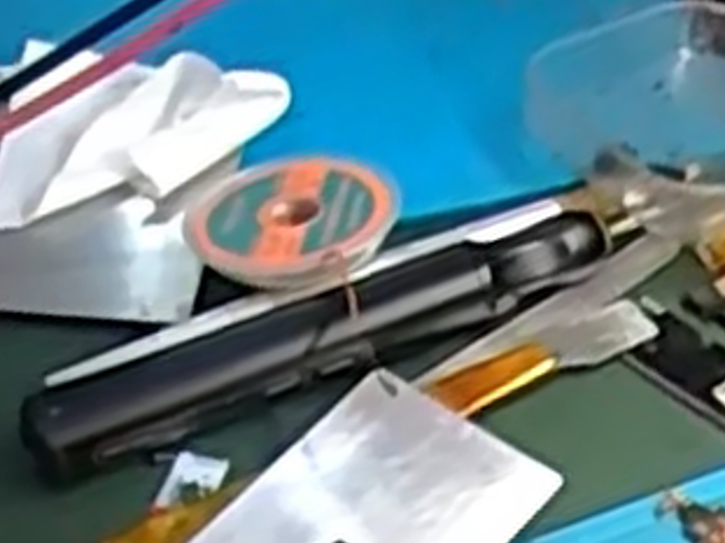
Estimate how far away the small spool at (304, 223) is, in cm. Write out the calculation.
Edges: (190, 249), (396, 189)
Real size across the view ~ 4.5 cm
Size in pixels = sqrt((396 - 190)**2 + (249 - 189)**2) = 215 px
Focal length ~ 1670 px
Depth = focal length * real size / size in pixels = 1670 * 4.5 / 215 = 35.0 cm
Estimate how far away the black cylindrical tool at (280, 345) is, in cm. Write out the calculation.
Edges: (23, 443), (609, 224)
Real size across the view ~ 12.5 cm
Size in pixels = sqrt((609 - 23)**2 + (443 - 224)**2) = 626 px
Depth = focal length * real size / size in pixels = 1670 * 12.5 / 626 = 33.3 cm
